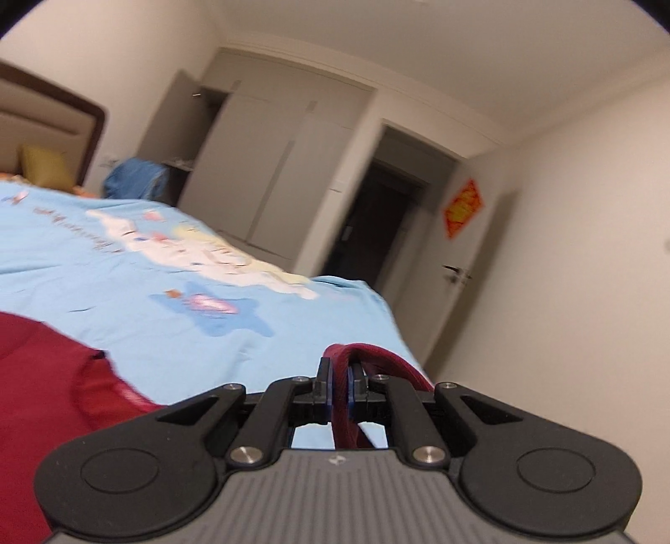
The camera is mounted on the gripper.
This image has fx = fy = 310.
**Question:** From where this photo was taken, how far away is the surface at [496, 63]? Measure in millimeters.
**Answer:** 1696 mm

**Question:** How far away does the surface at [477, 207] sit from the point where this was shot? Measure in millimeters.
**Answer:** 2034 mm

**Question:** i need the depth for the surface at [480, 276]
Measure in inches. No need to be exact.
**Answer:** 94 in

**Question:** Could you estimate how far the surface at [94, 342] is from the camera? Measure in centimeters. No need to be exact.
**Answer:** 31 cm

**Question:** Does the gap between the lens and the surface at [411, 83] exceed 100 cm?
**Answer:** Yes

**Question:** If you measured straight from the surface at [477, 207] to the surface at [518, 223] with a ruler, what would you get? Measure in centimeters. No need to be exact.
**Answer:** 40 cm

